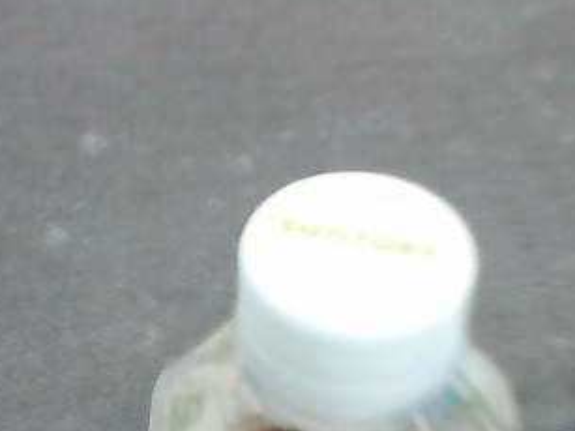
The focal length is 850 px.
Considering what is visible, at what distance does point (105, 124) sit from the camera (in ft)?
1.587

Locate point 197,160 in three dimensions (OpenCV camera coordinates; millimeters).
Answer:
(-48, -29, 462)

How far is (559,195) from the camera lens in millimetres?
441

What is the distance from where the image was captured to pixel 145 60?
531 mm

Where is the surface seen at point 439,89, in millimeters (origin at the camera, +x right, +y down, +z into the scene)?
(92, -77, 514)

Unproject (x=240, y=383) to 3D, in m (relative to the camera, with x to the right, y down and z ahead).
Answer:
(-0.007, 0.024, 0.123)

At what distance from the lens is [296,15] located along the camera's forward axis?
575 millimetres

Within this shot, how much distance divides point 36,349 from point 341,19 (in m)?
0.312

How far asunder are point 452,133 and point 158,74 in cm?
17.9

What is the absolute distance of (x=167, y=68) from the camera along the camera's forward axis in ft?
1.728

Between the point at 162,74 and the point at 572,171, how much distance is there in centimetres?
24.6

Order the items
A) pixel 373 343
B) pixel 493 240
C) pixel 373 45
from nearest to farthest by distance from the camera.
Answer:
pixel 373 343, pixel 493 240, pixel 373 45

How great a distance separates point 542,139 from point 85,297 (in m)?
0.264

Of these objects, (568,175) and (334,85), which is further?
(334,85)

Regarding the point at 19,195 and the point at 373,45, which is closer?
the point at 19,195

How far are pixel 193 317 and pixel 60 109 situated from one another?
177 millimetres

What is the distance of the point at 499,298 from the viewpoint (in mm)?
388

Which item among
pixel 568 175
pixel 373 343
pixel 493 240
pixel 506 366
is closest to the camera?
pixel 373 343

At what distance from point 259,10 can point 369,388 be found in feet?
1.648

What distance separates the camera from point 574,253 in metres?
0.410

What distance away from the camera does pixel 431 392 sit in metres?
0.107

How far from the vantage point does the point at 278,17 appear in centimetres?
57.3
